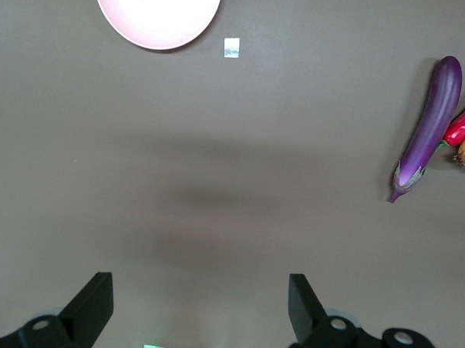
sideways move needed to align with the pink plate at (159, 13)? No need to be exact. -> left by 89 millimetres
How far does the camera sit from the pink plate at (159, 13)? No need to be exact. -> 477 millimetres
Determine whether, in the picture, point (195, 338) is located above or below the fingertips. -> below
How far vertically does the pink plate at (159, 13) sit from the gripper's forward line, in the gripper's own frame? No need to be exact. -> up by 280 millimetres
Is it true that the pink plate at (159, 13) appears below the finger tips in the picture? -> no
